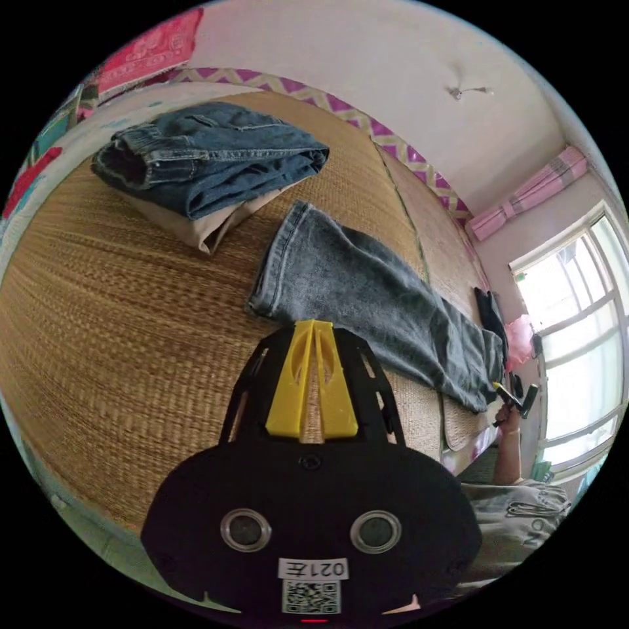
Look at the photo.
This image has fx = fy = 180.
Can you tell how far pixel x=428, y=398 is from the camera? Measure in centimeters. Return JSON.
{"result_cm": 39.7}
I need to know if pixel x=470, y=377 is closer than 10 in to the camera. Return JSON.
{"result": false}
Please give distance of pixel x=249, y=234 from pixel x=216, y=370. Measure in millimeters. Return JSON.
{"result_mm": 228}
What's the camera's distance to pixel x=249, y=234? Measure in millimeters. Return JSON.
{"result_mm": 293}
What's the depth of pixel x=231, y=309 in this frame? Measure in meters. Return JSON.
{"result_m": 0.245}
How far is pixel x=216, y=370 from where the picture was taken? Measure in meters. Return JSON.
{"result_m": 0.212}
